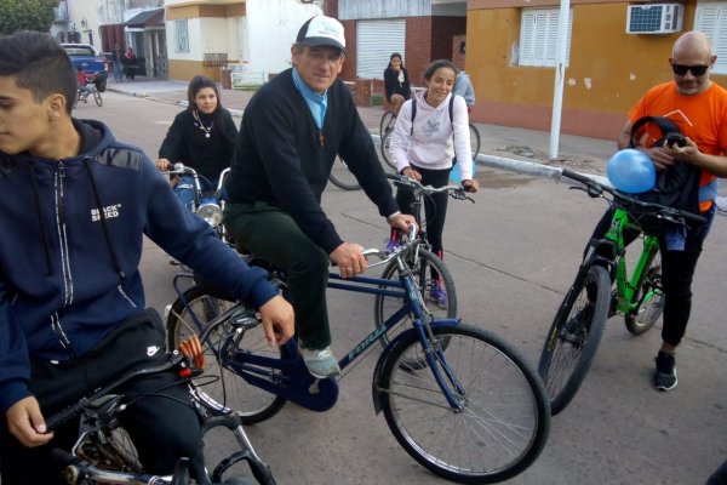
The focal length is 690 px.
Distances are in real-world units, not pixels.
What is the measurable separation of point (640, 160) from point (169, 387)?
8.83ft

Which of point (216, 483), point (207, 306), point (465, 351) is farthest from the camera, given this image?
point (207, 306)

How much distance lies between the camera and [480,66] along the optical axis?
51.5 ft

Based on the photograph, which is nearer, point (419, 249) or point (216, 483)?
point (216, 483)

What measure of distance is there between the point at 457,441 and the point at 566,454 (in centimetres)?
54

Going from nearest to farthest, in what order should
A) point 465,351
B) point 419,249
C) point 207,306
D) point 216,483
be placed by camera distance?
point 216,483 < point 465,351 < point 207,306 < point 419,249

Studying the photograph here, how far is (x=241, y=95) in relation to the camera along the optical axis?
24.8 meters

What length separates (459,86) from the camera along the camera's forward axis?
1075 cm

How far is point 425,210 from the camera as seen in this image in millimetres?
5066

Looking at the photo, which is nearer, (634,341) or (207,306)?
(207,306)

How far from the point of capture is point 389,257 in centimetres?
306

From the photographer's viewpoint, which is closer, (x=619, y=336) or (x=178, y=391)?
(x=178, y=391)

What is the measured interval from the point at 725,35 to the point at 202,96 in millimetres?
9323

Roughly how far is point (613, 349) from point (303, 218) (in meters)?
2.50

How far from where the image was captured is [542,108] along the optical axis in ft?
47.0

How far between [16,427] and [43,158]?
75 cm

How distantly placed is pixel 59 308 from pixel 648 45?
12304mm

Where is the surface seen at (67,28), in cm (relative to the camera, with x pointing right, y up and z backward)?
(-2137, 1543, -4953)

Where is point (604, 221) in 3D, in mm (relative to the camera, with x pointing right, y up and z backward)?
(1357, 120, -3873)

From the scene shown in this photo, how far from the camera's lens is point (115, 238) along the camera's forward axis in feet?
6.85

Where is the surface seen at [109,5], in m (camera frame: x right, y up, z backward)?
(-15.68, 14.63, -42.41)

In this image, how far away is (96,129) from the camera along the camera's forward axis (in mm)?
2166

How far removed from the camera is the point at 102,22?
4353cm
